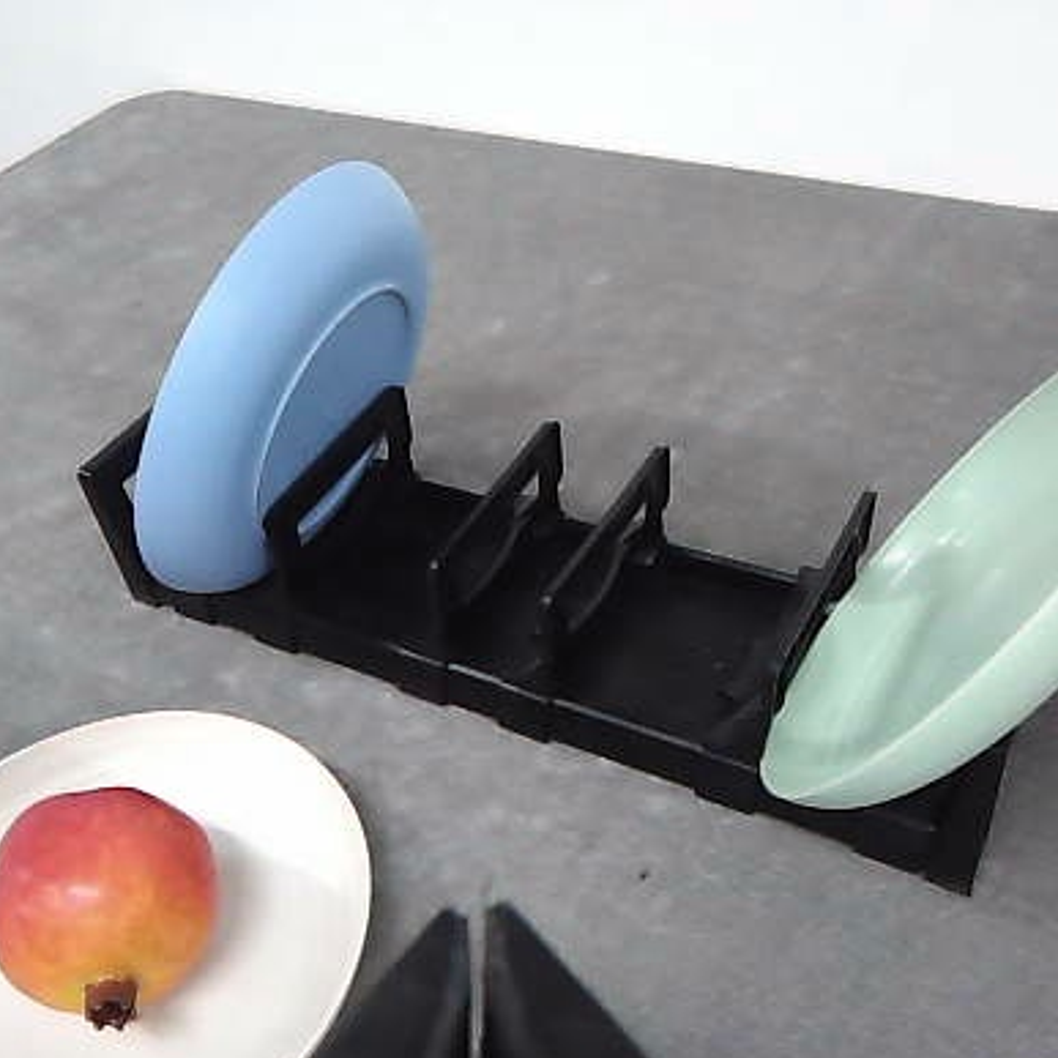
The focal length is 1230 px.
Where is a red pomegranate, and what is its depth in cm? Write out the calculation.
Location: (99, 898)
Endpoints: (59, 1009), (145, 793)
Span in the image = √((145 − 59)² + (1009 − 793)²) = 232 px
Real span ≈ 7.6 cm
Distance = focal length × real span ÷ span in the image = 1230 × 7.6 ÷ 232 = 40.3 cm
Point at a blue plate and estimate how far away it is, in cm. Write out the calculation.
Location: (277, 370)
Endpoints: (142, 562), (405, 199)
Span in the image = √((405 − 142)² + (562 − 199)²) = 448 px
Real span ≈ 18.3 cm
Distance = focal length × real span ÷ span in the image = 1230 × 18.3 ÷ 448 = 50.2 cm
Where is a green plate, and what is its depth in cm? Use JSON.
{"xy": [1010, 561], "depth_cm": 45.8}
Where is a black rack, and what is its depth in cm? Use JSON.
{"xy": [556, 630], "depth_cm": 48.0}
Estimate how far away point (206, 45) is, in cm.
101.8
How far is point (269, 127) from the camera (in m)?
0.990
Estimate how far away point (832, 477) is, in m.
0.602
